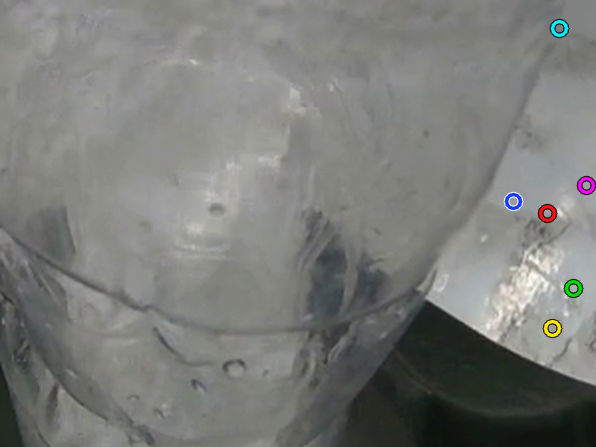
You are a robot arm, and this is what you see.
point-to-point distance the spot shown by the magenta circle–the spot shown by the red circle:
2 centimetres.
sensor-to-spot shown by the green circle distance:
32 centimetres.
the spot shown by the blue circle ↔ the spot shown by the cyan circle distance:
9 centimetres.
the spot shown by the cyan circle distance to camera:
35 centimetres.
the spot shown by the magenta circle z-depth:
33 centimetres.
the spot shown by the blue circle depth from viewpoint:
32 centimetres.
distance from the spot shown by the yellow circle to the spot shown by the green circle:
2 centimetres.
